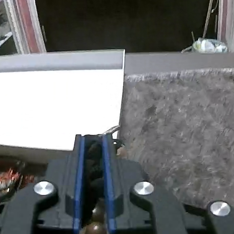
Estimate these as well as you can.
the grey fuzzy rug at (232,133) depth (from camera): 30.6 centimetres
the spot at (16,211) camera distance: 6.6 centimetres
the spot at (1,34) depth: 208.0 centimetres
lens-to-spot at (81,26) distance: 184.9 centimetres
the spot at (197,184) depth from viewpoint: 25.8 centimetres
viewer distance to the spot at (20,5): 152.9 centimetres
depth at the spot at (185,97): 37.8 centimetres
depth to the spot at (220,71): 42.0 centimetres
